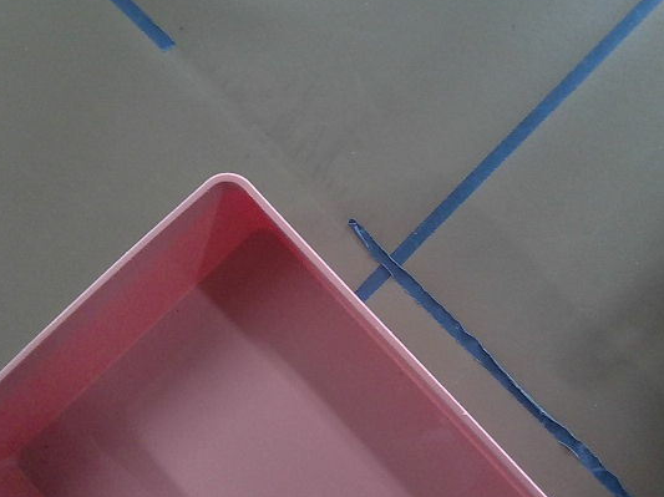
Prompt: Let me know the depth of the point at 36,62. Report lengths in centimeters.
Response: 39.1 centimeters

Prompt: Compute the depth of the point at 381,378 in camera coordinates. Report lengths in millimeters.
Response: 358 millimeters

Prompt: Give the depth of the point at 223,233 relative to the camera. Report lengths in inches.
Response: 13.3 inches

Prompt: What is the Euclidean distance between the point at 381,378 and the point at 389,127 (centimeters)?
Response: 16.0 centimeters

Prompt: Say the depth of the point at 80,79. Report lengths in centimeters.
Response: 38.9 centimeters

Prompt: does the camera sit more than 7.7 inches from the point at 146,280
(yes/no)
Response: yes

